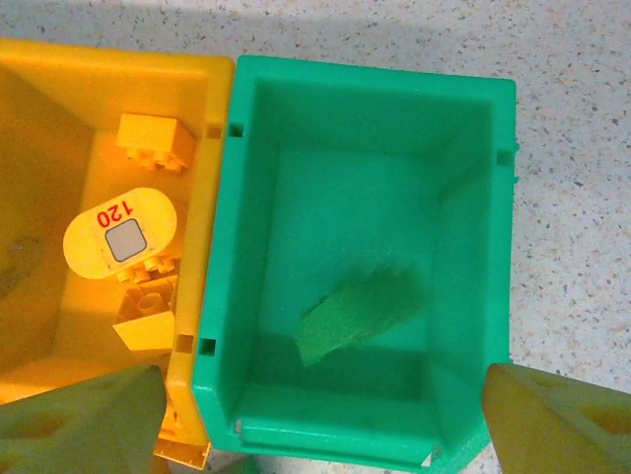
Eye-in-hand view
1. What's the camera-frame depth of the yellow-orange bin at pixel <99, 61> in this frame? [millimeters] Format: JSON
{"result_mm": 170}
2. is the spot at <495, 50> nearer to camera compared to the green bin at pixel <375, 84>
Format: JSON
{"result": false}
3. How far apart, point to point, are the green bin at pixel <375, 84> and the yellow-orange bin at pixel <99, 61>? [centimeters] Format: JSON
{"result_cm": 12}
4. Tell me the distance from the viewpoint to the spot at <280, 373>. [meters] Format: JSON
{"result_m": 0.22}
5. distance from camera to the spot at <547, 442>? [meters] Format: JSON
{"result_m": 0.07}
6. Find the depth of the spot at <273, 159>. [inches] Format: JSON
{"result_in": 9}
